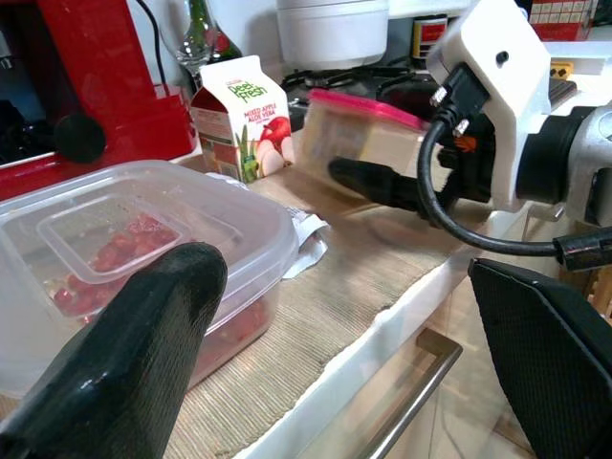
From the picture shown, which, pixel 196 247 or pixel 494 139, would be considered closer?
pixel 196 247

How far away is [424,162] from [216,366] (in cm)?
13.8

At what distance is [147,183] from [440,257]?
0.643 feet

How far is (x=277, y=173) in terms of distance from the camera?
38.4 cm

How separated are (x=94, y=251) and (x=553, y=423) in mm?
197

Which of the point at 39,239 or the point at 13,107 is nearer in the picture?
the point at 39,239

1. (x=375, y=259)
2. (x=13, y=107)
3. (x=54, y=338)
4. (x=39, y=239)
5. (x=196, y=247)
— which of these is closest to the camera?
(x=196, y=247)

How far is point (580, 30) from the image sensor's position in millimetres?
861

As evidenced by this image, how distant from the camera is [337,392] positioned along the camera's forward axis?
0.618 ft

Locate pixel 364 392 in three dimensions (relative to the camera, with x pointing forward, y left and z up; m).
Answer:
(0.234, -0.034, -0.097)

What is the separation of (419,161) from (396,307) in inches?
3.15

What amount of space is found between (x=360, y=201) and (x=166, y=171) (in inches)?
5.81

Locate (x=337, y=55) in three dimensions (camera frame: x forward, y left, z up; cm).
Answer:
(61.7, -4.6, 28.1)

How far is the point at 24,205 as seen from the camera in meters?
0.236

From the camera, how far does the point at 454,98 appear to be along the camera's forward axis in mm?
187

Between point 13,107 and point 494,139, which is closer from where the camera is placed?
point 494,139

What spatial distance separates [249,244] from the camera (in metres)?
0.174

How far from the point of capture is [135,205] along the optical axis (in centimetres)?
23.2

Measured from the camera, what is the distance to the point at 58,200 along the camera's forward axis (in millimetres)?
241

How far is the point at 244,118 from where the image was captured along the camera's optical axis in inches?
13.60

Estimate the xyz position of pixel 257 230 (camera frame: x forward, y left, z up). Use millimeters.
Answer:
(183, 24, 0)

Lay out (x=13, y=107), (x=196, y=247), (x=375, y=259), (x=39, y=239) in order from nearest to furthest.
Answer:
1. (x=196, y=247)
2. (x=39, y=239)
3. (x=375, y=259)
4. (x=13, y=107)

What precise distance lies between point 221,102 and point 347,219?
0.154 meters
